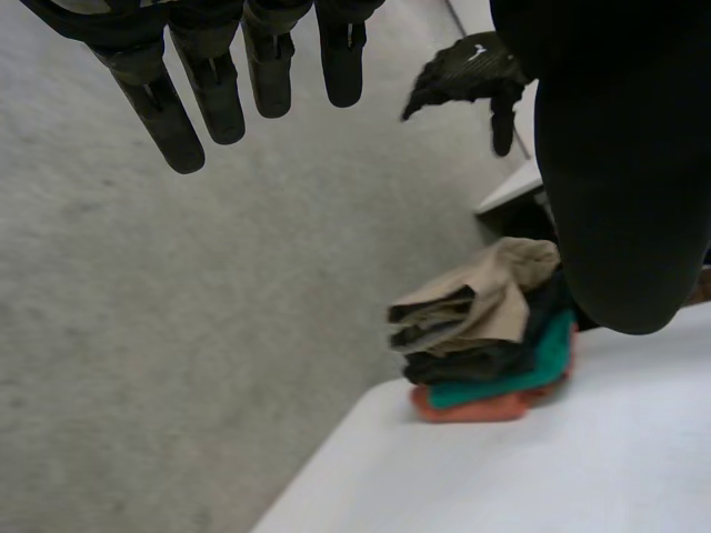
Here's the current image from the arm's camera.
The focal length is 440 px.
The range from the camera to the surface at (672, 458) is 40 centimeters.
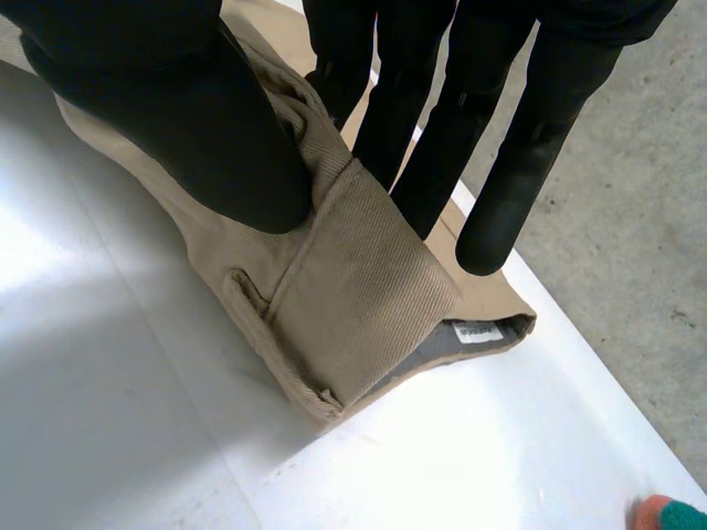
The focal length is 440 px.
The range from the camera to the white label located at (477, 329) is 34 centimeters.
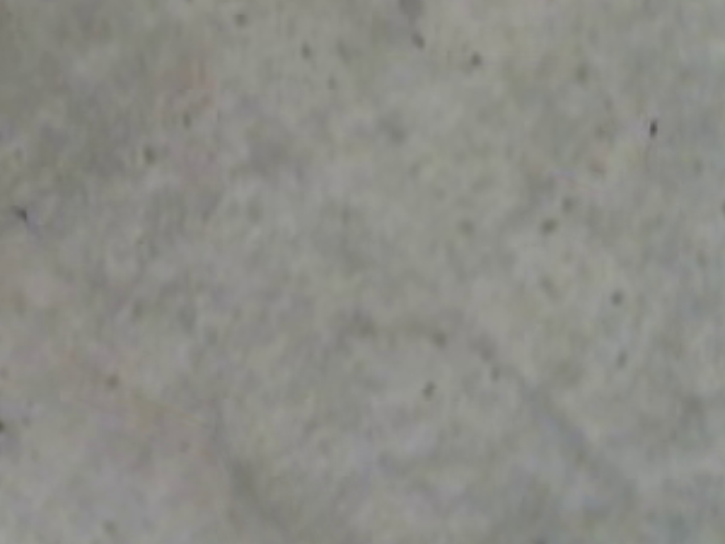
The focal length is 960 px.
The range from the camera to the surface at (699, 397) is 54 centimeters.
